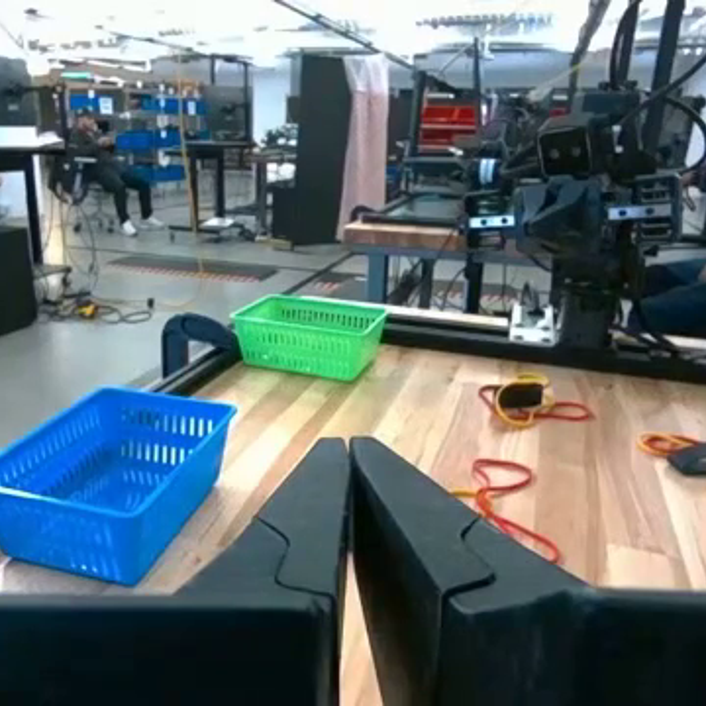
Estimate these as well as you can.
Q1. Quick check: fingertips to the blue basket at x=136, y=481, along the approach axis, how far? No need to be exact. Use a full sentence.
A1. The gripper's remaining advance to be level with the blue basket at x=136, y=481 is 31 centimeters.

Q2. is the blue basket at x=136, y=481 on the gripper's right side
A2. no

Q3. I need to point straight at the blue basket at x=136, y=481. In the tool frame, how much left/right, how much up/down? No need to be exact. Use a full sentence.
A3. The sideways and vertical offset from the gripper's axis to the blue basket at x=136, y=481 is 13 centimeters left and 19 centimeters down.

